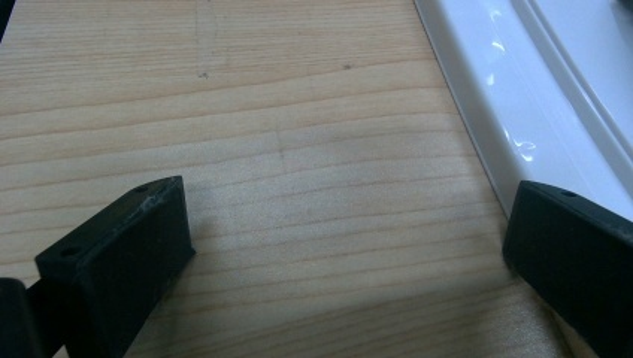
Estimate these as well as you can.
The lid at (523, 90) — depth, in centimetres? about 11.5 centimetres
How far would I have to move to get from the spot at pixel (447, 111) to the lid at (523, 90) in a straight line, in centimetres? about 2.7 centimetres
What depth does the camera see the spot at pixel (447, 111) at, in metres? about 0.118 metres
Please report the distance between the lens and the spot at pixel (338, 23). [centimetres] about 13.7 centimetres
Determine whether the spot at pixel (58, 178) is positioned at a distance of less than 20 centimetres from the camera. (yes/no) yes
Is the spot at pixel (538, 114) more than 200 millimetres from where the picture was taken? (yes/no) no
